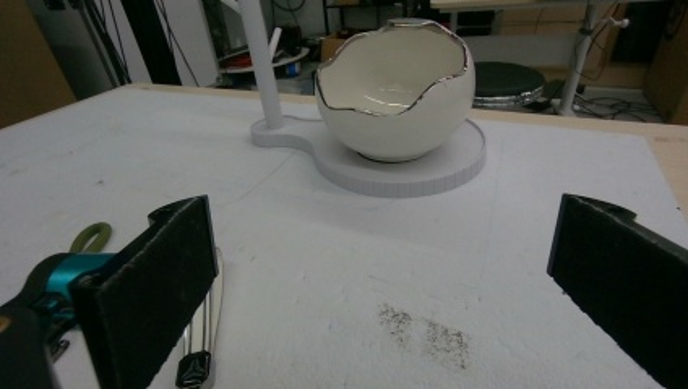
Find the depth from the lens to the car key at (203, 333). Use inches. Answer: 7.8 inches
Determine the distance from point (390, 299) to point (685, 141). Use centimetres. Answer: 35.4 centimetres
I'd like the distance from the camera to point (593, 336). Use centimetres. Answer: 17.9 centimetres
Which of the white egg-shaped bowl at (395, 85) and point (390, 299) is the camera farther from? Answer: the white egg-shaped bowl at (395, 85)
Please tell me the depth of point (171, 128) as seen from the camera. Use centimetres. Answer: 46.1 centimetres
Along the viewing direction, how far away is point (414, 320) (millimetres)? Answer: 196 millimetres
